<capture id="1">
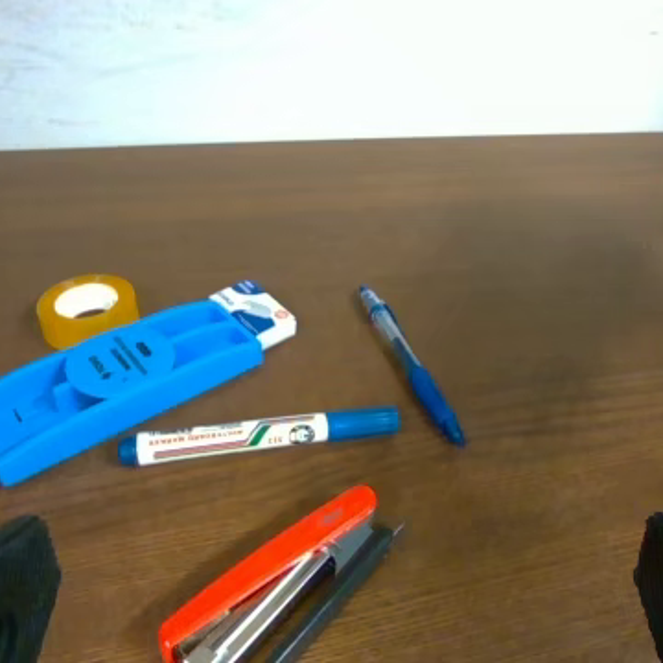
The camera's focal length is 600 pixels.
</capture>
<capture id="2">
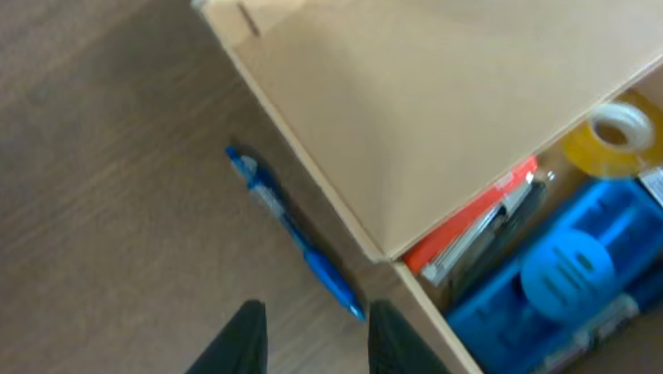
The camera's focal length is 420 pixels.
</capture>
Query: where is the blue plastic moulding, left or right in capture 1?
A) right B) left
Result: B
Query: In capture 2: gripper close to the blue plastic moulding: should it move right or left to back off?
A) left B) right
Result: A
